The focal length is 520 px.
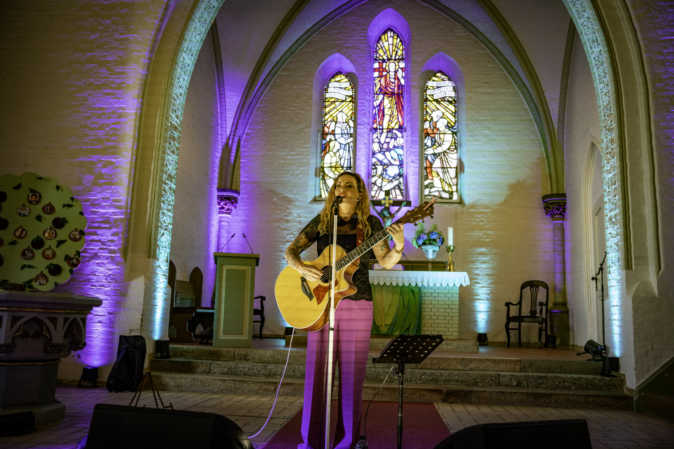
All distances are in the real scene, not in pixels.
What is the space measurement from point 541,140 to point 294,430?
8.79 meters

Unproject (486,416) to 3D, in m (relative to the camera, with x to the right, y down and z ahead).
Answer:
(1.38, 1.78, 4.82)

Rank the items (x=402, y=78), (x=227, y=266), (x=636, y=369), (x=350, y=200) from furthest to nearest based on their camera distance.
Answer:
1. (x=402, y=78)
2. (x=227, y=266)
3. (x=636, y=369)
4. (x=350, y=200)

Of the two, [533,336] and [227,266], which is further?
[533,336]

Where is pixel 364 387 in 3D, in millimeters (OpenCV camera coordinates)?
(302, 1810, 5801)

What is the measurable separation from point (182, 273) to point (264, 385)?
448 cm

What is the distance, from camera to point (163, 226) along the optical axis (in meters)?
7.08

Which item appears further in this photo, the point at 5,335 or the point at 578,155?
the point at 578,155

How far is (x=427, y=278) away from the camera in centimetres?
778

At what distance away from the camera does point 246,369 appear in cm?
624

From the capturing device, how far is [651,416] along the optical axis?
527 cm

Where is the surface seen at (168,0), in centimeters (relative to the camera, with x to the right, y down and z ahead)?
(-230, -306, 713)

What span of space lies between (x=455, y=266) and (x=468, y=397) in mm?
5132

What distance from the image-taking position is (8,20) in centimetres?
742

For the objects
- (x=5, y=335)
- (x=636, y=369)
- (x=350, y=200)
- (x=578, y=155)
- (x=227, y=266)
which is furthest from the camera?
(x=578, y=155)

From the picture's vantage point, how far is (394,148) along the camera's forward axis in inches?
458

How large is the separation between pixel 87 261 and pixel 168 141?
192 centimetres

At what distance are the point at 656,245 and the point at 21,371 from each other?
646 centimetres

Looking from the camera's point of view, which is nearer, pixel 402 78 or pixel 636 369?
pixel 636 369

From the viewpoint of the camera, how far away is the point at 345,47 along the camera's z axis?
1170cm

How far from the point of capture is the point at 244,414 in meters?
4.66

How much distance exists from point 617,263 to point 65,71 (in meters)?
7.62

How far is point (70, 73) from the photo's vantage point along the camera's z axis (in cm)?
718
